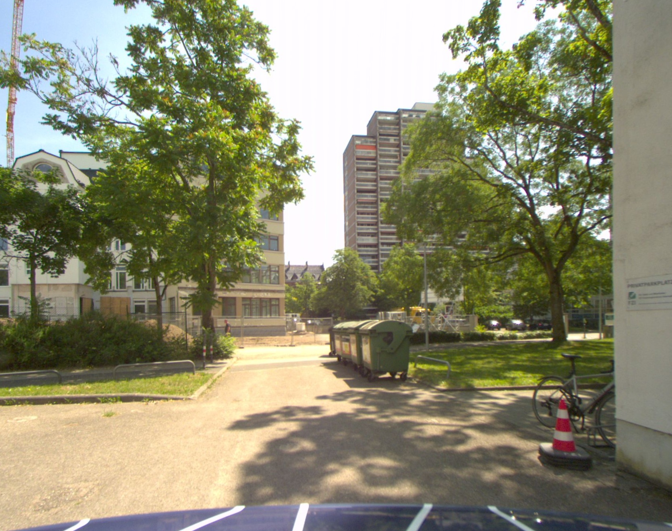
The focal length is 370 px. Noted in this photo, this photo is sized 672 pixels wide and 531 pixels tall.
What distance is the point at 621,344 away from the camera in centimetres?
346

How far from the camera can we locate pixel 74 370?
36.3 feet

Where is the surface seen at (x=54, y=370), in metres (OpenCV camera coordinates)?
(-9.23, 3.37, 10.81)

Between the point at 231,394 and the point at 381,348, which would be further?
the point at 381,348

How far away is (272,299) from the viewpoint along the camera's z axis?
4523 cm

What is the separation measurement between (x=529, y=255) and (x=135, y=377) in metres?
19.3

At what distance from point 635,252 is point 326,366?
33.6ft

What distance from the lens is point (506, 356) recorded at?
13646 mm

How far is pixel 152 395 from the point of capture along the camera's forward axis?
6.86 metres

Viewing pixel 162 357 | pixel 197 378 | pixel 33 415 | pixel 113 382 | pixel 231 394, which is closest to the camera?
pixel 33 415

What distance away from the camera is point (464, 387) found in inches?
303

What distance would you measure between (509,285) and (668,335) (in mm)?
24786

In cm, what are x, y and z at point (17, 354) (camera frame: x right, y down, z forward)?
(-983, 267, 1016)

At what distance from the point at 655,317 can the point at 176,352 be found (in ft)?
45.3

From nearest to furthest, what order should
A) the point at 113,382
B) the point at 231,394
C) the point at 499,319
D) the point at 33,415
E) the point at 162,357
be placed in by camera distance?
the point at 33,415
the point at 231,394
the point at 113,382
the point at 162,357
the point at 499,319

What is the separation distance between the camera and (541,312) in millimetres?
55095

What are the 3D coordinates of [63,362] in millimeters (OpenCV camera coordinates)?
(-8723, 3051, 10606)

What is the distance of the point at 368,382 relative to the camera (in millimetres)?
9334

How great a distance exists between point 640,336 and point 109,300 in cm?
4877

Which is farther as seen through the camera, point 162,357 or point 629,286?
point 162,357

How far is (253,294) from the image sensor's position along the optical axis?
43404mm

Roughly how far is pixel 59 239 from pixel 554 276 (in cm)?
2059

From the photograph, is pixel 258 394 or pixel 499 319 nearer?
pixel 258 394
